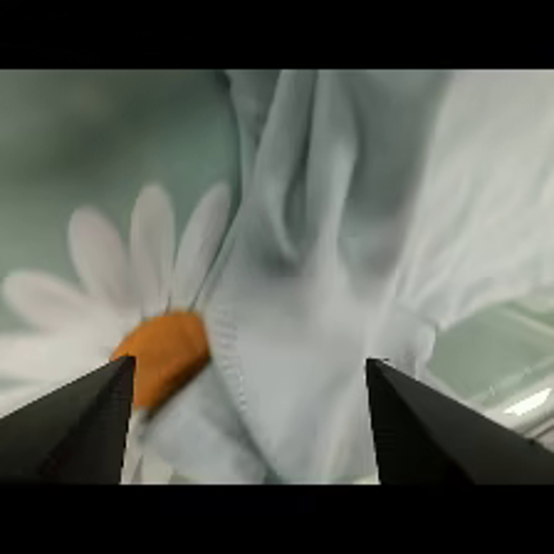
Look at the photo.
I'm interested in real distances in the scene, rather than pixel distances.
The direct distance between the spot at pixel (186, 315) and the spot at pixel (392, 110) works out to 3.9 in.
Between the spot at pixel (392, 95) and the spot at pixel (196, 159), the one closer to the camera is the spot at pixel (196, 159).
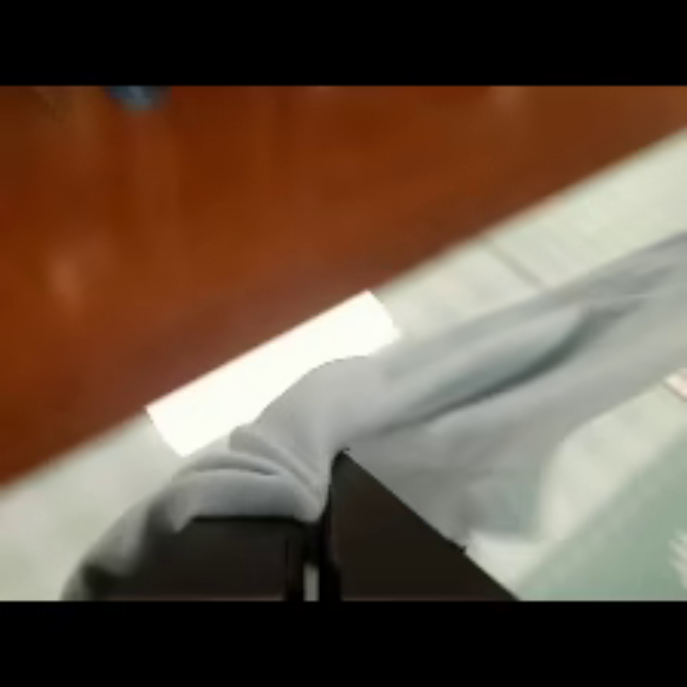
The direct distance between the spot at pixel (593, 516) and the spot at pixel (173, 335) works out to 21.9 in.
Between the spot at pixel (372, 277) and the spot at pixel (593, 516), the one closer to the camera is the spot at pixel (593, 516).
